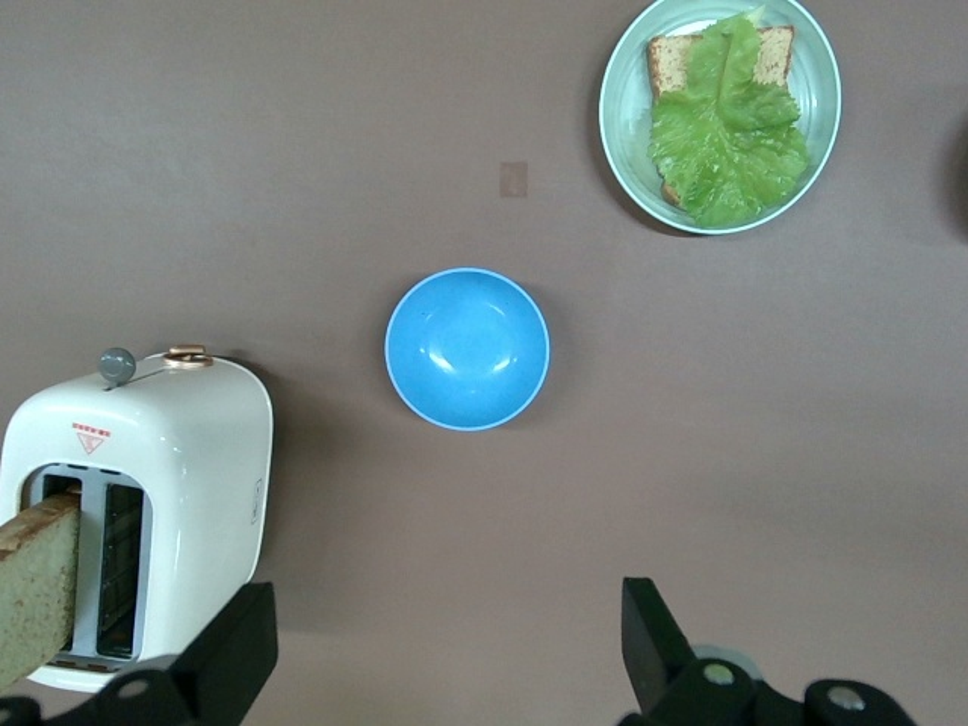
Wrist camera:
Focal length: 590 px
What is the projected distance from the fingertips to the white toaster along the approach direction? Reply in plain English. Estimated 22.4cm.
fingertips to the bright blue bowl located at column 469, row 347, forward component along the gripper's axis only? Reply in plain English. Estimated 35.9cm.
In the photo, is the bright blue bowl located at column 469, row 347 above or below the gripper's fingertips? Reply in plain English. The bright blue bowl located at column 469, row 347 appears above the gripper's fingertips in the photo.
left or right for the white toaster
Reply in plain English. For the white toaster, it's left.
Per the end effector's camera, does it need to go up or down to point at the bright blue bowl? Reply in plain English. Camera frame says up.
